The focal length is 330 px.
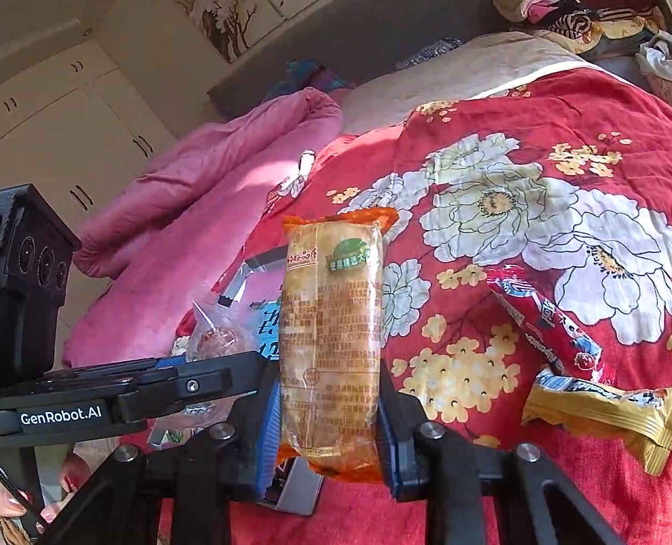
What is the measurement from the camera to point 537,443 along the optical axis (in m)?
0.139

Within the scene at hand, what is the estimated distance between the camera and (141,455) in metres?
0.062

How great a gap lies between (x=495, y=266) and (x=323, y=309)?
18.7 centimetres

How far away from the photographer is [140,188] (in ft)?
2.598

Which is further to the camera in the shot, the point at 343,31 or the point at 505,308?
the point at 343,31

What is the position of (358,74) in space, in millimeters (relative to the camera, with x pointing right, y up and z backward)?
(151, 1254, -1774)

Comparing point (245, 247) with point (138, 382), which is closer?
point (138, 382)

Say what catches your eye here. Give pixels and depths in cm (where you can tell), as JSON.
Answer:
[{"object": "red bar", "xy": [543, 323], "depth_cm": 16.8}, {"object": "bed", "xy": [651, 523]}, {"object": "orange cake packet", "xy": [330, 338], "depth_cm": 10.2}]

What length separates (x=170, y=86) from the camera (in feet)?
7.472

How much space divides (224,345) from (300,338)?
0.204 feet

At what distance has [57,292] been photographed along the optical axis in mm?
141

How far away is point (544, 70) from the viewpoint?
525 millimetres

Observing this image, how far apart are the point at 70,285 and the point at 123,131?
142.4 cm

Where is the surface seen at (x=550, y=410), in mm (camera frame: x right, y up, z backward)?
(112, -70, -130)

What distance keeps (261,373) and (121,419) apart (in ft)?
0.234

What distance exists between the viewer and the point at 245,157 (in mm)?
864

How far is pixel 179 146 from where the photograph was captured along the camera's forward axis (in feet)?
3.031

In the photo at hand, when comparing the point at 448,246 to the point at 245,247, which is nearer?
the point at 448,246
